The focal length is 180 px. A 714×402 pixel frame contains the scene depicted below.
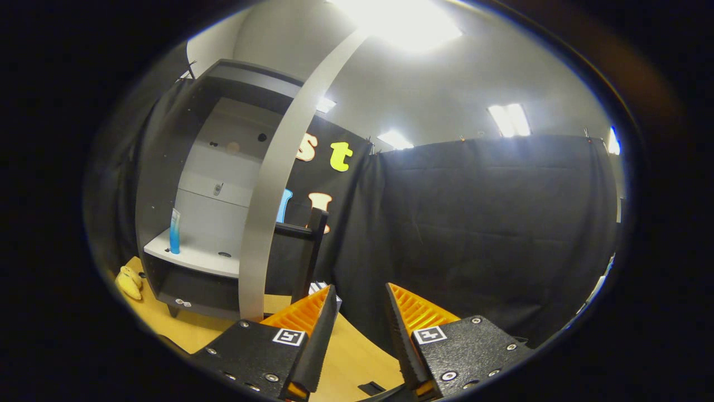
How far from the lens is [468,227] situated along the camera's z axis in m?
0.77

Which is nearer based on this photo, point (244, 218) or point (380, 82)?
point (244, 218)

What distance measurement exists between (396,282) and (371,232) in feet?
1.45

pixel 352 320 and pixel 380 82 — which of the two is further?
pixel 380 82

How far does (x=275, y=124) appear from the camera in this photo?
613mm

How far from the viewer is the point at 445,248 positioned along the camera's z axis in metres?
0.83

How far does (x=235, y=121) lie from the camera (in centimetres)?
50.9

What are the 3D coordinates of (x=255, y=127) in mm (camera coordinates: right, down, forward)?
(-419, -367, 566)

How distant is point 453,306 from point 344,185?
1237 millimetres

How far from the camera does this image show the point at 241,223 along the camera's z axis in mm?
584

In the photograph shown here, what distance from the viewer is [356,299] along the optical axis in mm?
1134

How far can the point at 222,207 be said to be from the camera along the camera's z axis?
0.53 meters

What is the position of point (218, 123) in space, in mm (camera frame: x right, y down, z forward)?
(-552, -376, 463)

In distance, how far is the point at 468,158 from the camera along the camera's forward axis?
856mm

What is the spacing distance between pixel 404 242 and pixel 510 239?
60.0 centimetres

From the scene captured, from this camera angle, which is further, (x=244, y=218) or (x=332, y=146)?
(x=332, y=146)

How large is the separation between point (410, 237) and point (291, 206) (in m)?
0.82
